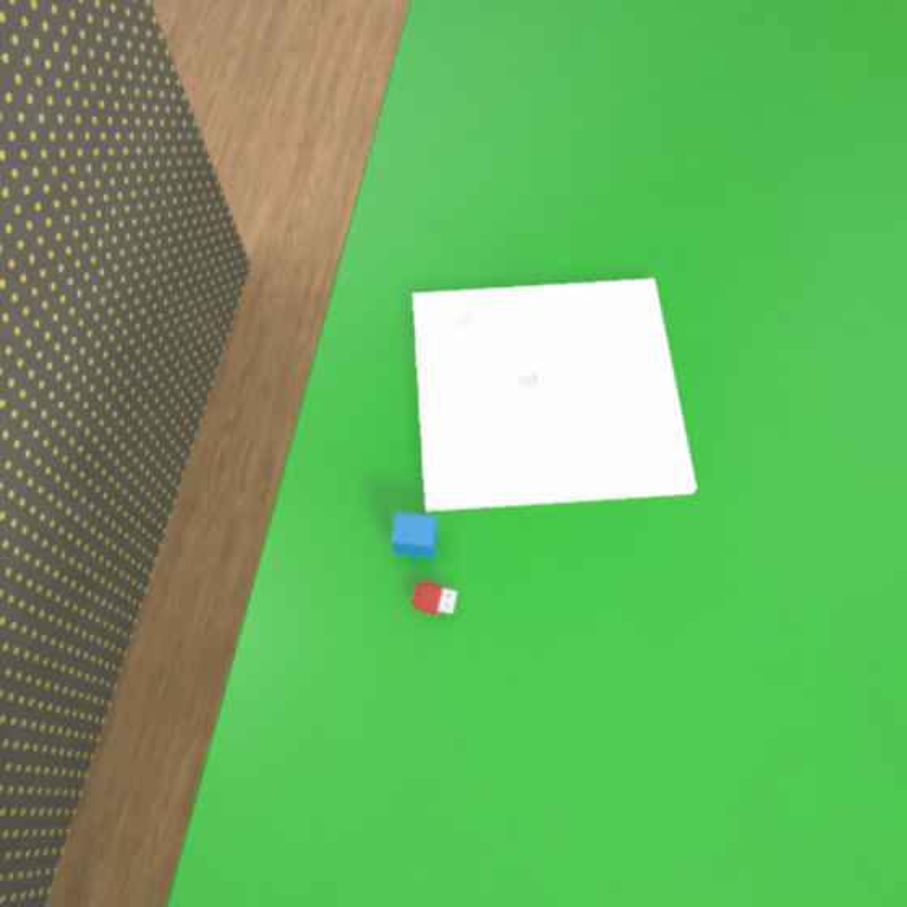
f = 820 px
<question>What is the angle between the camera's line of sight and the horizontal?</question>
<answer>66 degrees.</answer>
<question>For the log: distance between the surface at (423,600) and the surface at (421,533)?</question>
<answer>41 millimetres.</answer>
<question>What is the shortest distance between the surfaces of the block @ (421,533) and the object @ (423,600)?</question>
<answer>17 millimetres.</answer>
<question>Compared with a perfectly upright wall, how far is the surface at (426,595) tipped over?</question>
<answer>87 degrees.</answer>
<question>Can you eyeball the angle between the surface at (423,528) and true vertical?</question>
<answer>90 degrees.</answer>
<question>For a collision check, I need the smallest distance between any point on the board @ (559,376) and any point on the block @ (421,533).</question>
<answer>12 millimetres.</answer>
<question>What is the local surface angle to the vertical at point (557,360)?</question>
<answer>90 degrees.</answer>
